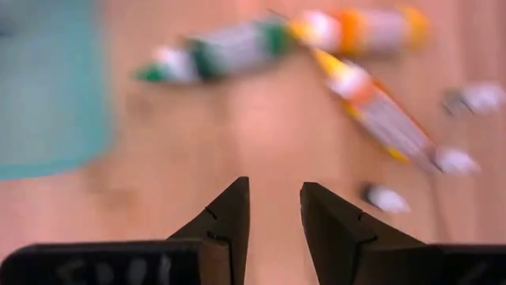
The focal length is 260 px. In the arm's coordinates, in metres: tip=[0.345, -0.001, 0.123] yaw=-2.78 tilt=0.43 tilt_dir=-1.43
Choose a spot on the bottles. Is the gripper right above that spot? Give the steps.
Bottles: at (213, 55)
Spot straight below the gripper: (254, 175)
Error right in the image ~ -0.033 m
Error up in the image ~ 0.090 m
Image right, in the arm's axes = (cos(yaw), sin(yaw)) = (cos(-2.78), sin(-2.78)) = (-0.935, -0.354)
Image up, in the arm's axes = (-sin(yaw), cos(yaw)) = (0.354, -0.935)
Move = error right * image right + error up * image up = -0.033 * (-0.935, -0.354) + 0.090 * (0.354, -0.935) = (0.063, -0.072) m
Target = tip + move = (0.345, -0.001) + (0.063, -0.072) = (0.408, -0.073) m
Distance to move = sqrt(0.063**2 + (-0.072)**2) = 0.096 m
Lined up (within 0.02 m)? 0.096 >= 0.02, so no
